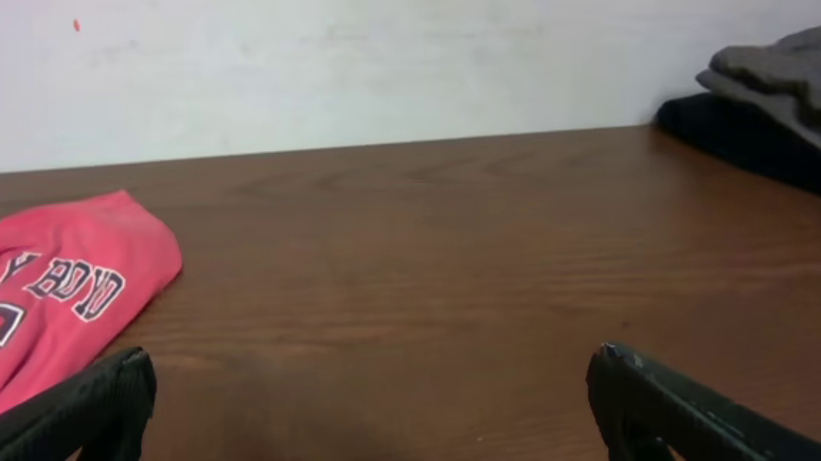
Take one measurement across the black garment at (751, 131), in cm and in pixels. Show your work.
Physical span: about 7.3 cm
Endpoints: (736, 166), (761, 112)
Span in the image = sqrt((761 - 736)^2 + (166 - 112)^2) = 60 px
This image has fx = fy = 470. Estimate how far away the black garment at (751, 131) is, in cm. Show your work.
Depth = focal length * physical span / span in the image = 470 * 7.3 / 60 = 57.2 cm
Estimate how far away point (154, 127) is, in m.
0.577
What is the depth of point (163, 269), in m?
0.382
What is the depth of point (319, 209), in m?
0.488
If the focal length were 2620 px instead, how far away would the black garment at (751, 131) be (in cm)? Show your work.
Depth = focal length * physical span / span in the image = 2620 * 7.3 / 60 = 318.8 cm
